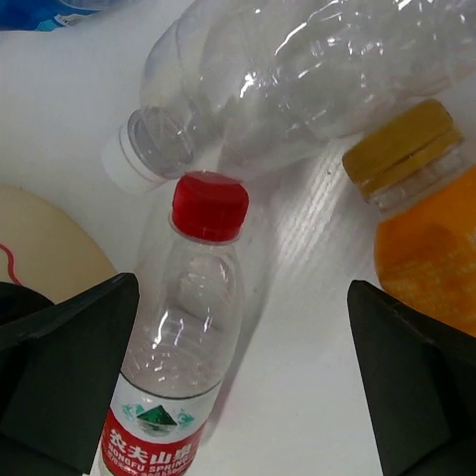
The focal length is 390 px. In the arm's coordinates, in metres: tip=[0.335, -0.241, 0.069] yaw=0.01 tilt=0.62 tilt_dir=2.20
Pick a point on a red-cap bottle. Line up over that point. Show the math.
Red-cap bottle: at (182, 337)
Going straight down, the gripper lands at: (287, 236)
Gap right in the image ~ -0.040 m
Gap up in the image ~ -0.048 m
Image right, in the arm's axes = (cos(yaw), sin(yaw)) = (cos(0.01), sin(0.01)) = (1.000, 0.010)
Image up, in the arm's axes = (-sin(yaw), cos(yaw)) = (-0.010, 1.000)
Move = gap right * image right + gap up * image up = -0.040 * (1.000, 0.010) + (-0.048) * (-0.010, 1.000) = (-0.040, -0.048) m
New position = tip + move = (0.335, -0.241) + (-0.040, -0.048) = (0.295, -0.289) m
Length of the move = sqrt((-0.040)**2 + (-0.048)**2) = 0.062 m
Already lined up (within 0.02 m)? 0.062 >= 0.02, so no
